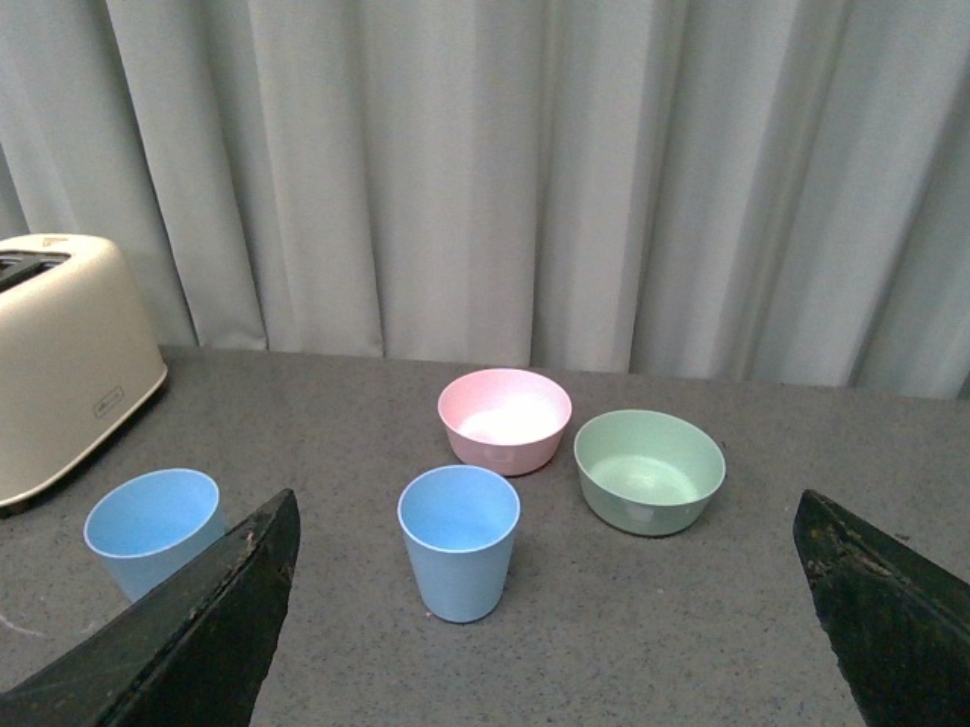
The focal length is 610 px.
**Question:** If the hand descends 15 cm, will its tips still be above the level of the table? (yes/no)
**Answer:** Yes.

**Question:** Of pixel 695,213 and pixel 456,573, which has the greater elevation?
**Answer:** pixel 695,213

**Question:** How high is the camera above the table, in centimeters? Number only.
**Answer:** 35.0

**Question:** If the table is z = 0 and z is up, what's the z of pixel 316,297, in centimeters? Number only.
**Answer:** 7.9

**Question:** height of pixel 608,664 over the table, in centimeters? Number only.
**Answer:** 0.0

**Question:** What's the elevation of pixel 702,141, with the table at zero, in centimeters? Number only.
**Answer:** 24.4

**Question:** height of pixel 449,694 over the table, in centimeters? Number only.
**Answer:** 0.0

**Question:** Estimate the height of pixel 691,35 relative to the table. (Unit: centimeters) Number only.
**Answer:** 33.5

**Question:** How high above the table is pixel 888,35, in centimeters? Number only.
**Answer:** 33.7

